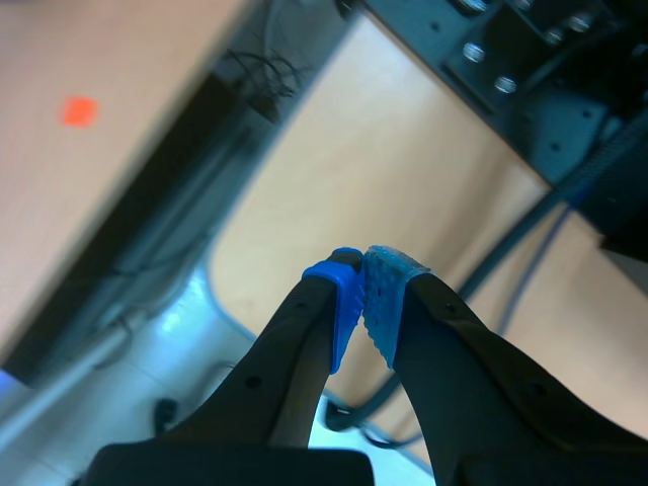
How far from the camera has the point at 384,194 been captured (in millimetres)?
299

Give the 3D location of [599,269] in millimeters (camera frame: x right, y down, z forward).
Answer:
(215, 15, 312)

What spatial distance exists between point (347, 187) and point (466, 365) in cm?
23.1

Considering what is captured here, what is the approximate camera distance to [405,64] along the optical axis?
28.1 cm

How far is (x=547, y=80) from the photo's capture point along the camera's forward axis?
277 millimetres

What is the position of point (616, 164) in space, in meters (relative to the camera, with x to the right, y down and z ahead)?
(0.209, -0.062, 0.285)

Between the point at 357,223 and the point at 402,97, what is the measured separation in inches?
3.79

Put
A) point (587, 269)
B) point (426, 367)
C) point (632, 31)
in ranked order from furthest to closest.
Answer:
point (587, 269) → point (632, 31) → point (426, 367)

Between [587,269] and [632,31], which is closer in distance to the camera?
[632,31]

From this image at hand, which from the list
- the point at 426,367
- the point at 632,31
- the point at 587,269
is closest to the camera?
the point at 426,367

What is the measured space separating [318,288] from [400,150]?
0.711 ft

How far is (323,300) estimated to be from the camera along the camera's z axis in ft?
0.315

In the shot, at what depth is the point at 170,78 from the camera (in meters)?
0.286

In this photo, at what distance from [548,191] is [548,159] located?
1.27 inches

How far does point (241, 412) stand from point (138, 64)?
0.987ft

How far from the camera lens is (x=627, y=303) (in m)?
0.318

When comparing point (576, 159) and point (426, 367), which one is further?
point (576, 159)

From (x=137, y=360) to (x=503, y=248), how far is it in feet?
3.474

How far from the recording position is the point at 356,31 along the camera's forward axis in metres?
0.279

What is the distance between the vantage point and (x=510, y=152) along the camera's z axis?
294mm

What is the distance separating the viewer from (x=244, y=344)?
106.3 cm

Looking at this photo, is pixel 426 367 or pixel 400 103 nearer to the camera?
pixel 426 367

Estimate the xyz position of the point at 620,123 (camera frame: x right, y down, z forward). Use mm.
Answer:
(210, -92, 282)
